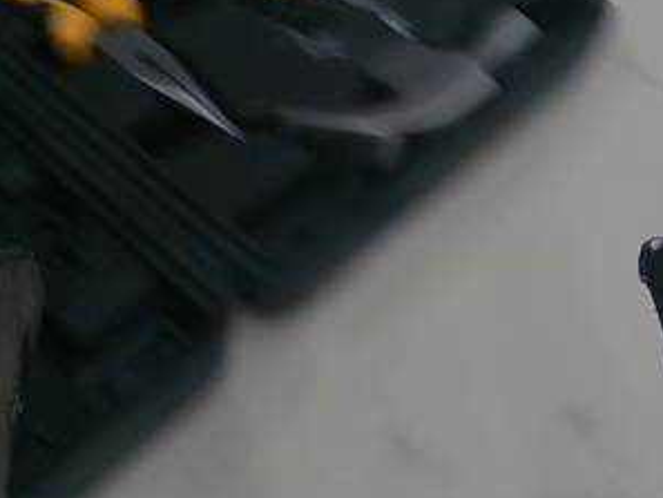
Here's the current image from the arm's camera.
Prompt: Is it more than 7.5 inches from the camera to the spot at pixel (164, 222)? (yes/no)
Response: yes

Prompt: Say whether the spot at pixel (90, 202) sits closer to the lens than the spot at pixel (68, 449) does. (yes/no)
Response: no

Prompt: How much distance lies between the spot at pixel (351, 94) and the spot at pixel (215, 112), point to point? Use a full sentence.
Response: A string stretched from the spot at pixel (351, 94) to the spot at pixel (215, 112) would measure 1.8 inches.

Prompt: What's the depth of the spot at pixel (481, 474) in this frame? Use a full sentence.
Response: The estimated depth of the spot at pixel (481, 474) from the camera is 9.7 inches.

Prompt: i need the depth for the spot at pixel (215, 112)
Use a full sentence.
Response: The photo places the spot at pixel (215, 112) at a depth of 11.4 inches.

